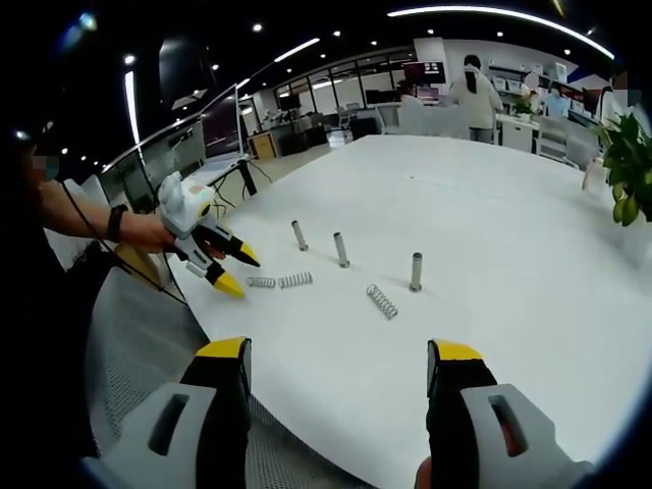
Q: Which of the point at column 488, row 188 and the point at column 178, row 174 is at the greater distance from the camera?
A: The point at column 488, row 188.
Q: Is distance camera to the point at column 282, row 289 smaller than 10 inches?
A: Nope.
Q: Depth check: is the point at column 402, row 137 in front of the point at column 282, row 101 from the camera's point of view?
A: Yep.
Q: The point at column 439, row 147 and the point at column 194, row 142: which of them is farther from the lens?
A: The point at column 194, row 142.
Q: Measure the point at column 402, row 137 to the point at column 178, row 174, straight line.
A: 42.3 inches.
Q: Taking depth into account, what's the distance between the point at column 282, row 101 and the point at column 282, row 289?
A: 214.1 inches.
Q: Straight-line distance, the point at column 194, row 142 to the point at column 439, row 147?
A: 249.3 inches.
